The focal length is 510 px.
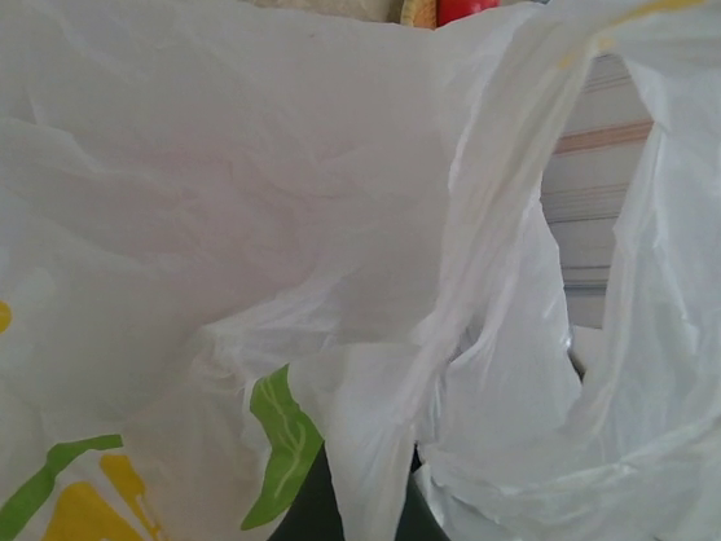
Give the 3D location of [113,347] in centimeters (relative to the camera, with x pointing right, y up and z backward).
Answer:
(-9.6, -3.0, -19.4)

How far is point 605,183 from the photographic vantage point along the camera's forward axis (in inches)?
29.88

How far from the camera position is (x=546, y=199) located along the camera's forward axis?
2.663 feet

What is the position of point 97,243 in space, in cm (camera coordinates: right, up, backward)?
(-10.3, 1.0, -19.4)

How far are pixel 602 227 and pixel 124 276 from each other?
2.406 ft

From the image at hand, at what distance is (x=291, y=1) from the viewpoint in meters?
0.34

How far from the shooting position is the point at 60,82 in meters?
0.19

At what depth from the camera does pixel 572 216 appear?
0.79 metres

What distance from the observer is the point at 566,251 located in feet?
2.62

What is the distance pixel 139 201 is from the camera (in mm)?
205

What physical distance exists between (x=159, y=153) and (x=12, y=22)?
2.69 inches

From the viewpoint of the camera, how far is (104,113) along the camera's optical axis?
19.9cm

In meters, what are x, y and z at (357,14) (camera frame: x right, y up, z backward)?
(-0.002, 0.205, -0.401)

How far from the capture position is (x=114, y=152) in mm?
202
